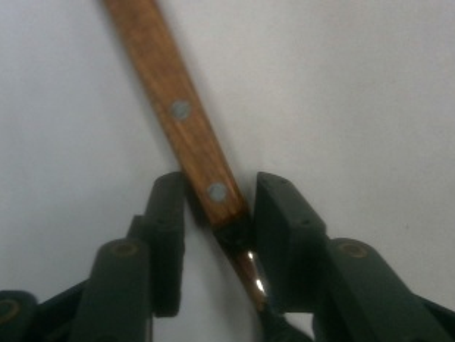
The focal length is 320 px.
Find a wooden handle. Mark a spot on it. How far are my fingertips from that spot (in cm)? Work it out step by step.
Where the fingertips would meet: pixel (217, 194), depth: about 11.2 cm
Wooden handle: pixel (137, 16), depth: about 10.2 cm
Forward = object depth - fingertip depth = 10.2 - 11.2 = -1.0 cm
Right of the fingertips: about -2.6 cm
Down from the fingertips: about -5.8 cm
Total distance = sqrt(forward^2 + right^2 + down^2) = sqrt((-1.0)^2 + (-2.6)^2 + (-5.8)^2) = 6.4 cm
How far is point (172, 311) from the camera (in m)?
0.074
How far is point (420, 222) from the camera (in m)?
0.112
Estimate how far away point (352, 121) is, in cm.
10.9
